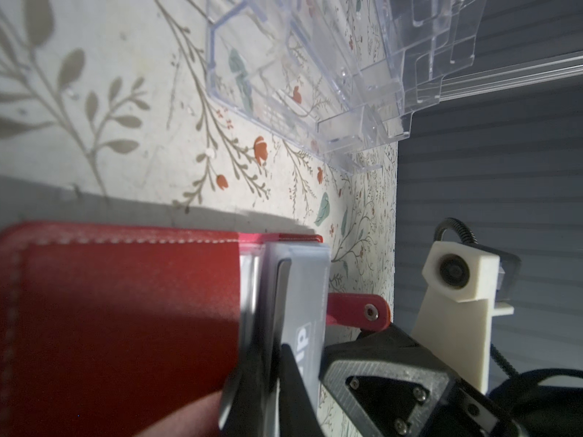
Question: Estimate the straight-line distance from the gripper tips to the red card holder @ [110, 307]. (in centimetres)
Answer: approximately 6 centimetres

